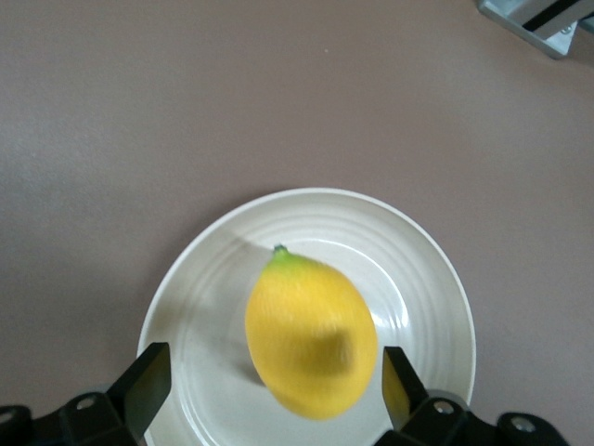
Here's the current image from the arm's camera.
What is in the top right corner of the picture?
It is part of a silver metal object with a black stripe.
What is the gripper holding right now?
The gripper is open and does not appear to be holding anything.
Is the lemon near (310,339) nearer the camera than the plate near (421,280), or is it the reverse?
the lemon
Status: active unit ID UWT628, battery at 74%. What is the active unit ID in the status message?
UWT628
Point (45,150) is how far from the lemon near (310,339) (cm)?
17.8 centimeters
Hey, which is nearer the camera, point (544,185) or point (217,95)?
point (217,95)
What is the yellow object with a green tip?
It is a lemon.
